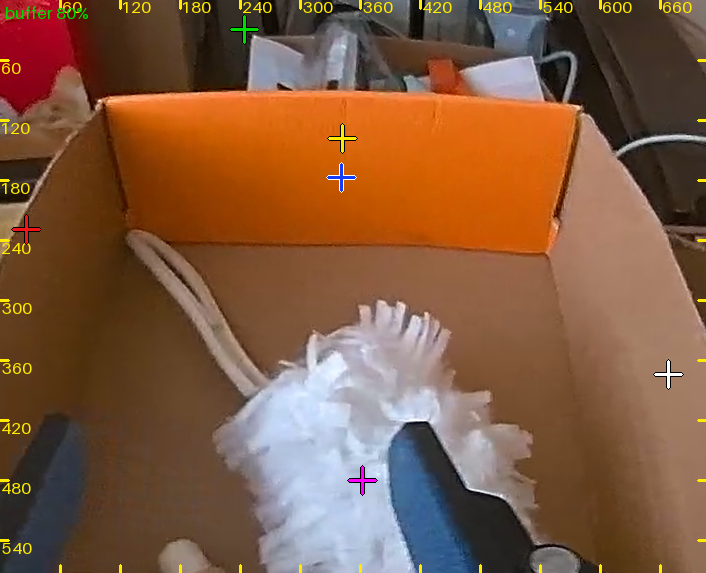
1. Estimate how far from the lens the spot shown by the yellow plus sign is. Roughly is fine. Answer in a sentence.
The camera is 31 cm from the spot shown by the yellow plus sign.
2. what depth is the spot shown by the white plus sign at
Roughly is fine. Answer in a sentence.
The spot shown by the white plus sign sits about 24 cm away.
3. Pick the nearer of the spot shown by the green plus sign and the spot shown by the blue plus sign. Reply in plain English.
The spot shown by the blue plus sign, I think.
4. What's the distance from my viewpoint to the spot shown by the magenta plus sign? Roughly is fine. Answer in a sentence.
The spot shown by the magenta plus sign sits about 22 cm away.
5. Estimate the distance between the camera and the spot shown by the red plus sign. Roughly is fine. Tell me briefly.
Maybe 25 cm.
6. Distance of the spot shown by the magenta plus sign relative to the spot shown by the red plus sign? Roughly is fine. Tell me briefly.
I get 16 cm.
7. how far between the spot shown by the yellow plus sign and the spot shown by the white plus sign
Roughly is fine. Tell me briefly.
Somewhere around 18 cm.
